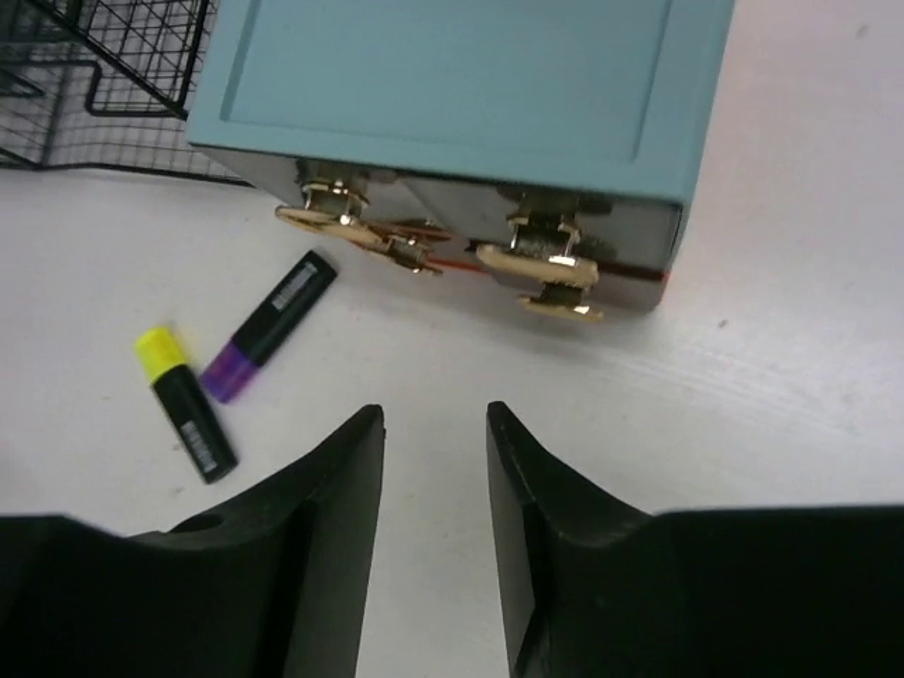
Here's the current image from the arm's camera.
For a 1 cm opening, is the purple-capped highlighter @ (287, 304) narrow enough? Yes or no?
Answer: No.
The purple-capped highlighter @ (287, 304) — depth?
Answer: 32.4 cm.
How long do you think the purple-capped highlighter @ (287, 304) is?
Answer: 10.4 cm.
